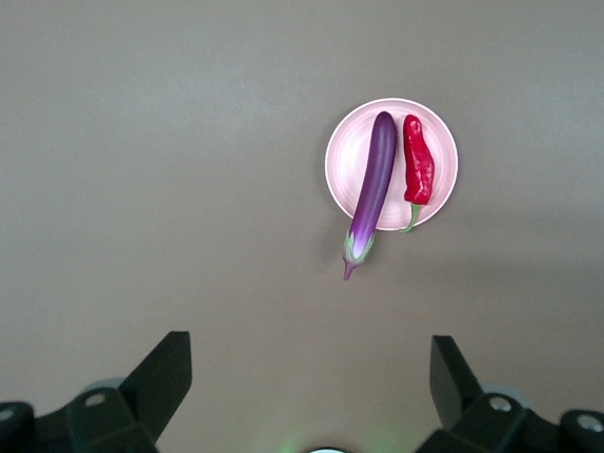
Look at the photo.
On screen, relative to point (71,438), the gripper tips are higher.
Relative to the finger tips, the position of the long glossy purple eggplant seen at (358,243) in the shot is higher.
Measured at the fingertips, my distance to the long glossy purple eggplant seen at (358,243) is 41.7 cm.
